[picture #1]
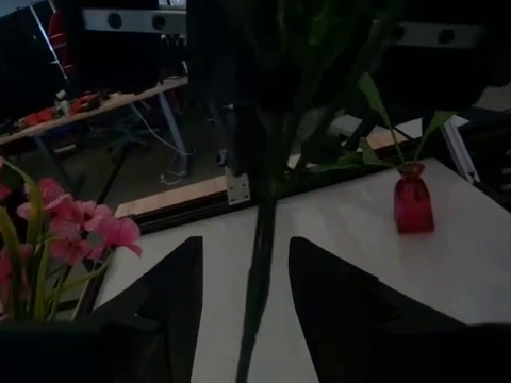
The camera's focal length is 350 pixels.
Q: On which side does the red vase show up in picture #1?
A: Right.
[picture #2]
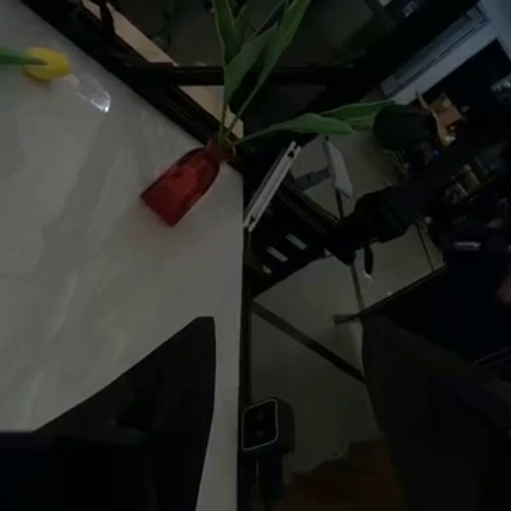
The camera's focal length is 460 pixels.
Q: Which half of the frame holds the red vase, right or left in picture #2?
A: Left.
